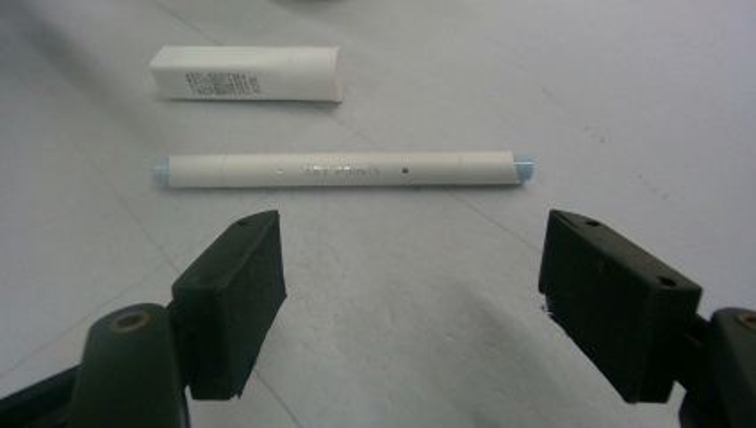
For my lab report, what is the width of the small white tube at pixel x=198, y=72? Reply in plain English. A gripper closing on the small white tube at pixel x=198, y=72 needs an opening of about 0.023 metres.
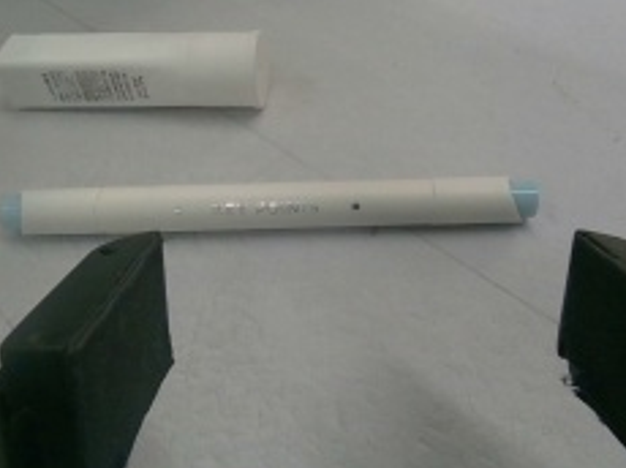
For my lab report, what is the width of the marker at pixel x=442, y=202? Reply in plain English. A gripper closing on the marker at pixel x=442, y=202 needs an opening of about 0.012 metres.
